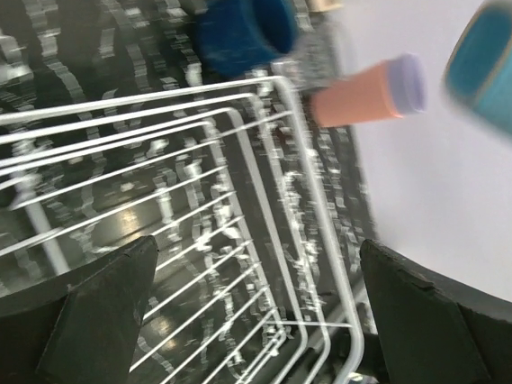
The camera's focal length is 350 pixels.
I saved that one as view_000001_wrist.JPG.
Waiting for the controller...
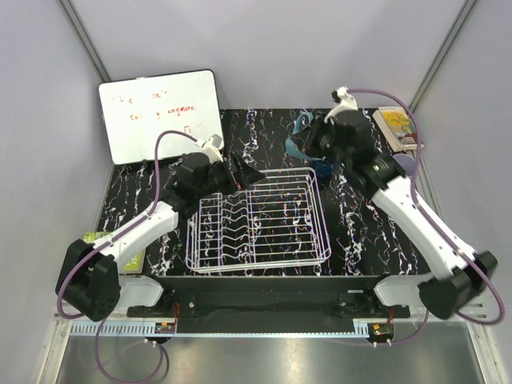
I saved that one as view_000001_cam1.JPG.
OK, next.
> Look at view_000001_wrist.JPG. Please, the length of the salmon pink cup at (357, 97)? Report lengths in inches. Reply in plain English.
Maybe 7.0 in.
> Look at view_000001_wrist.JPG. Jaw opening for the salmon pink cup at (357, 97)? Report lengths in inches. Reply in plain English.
Roughly 3.0 in.
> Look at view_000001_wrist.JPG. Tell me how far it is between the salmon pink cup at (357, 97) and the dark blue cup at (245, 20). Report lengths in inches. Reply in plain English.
~9.4 in
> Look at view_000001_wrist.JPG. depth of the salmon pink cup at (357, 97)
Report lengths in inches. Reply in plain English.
Its depth is about 20.8 in.
